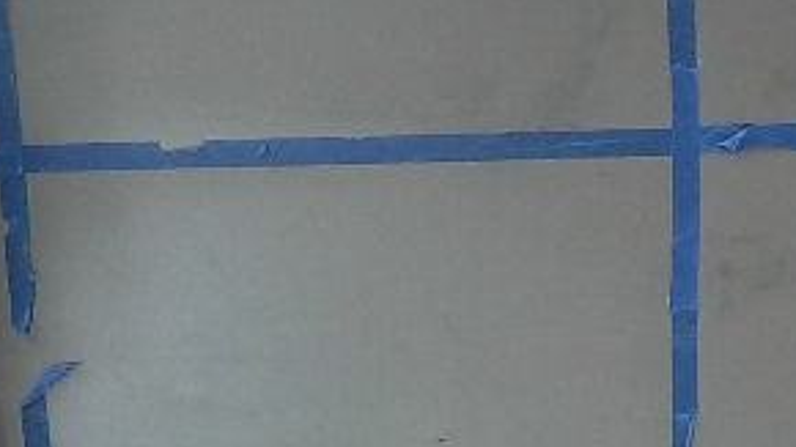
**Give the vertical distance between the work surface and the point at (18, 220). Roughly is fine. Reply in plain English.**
It's 0in up.

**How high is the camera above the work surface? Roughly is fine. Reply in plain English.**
The camera is at 19in.

